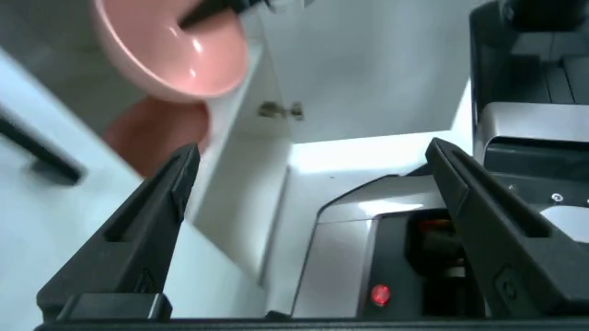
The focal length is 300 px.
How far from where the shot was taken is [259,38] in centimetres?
55.4

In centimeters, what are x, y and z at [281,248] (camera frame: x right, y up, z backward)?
(-3.3, -18.7, -73.3)

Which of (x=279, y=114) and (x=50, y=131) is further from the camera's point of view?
(x=279, y=114)

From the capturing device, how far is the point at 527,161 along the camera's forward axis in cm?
30.8

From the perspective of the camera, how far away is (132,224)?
85mm

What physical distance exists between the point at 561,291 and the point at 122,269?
9.7cm

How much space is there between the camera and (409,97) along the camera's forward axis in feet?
2.17

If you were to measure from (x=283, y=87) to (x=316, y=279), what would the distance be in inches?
15.32

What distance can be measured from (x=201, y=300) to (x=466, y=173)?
32.4 centimetres

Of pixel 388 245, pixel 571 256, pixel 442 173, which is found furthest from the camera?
pixel 388 245

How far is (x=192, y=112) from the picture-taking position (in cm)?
44.1

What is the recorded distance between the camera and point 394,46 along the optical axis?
0.56 meters

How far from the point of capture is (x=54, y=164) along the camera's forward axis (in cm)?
17.6

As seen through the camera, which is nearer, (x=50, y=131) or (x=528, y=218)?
(x=528, y=218)

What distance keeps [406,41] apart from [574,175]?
0.35 metres

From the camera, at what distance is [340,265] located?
0.48 m

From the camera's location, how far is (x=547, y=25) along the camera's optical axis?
0.35 m

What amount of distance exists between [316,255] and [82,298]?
448 millimetres

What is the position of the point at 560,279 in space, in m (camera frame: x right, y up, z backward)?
(0.058, -0.024, -0.067)

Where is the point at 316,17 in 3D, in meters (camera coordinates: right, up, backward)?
(0.036, 0.264, -0.516)

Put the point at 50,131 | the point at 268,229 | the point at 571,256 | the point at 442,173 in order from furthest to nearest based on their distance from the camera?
the point at 268,229 > the point at 50,131 > the point at 442,173 > the point at 571,256

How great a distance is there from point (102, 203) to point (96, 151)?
37 mm

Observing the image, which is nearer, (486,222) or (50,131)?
(486,222)
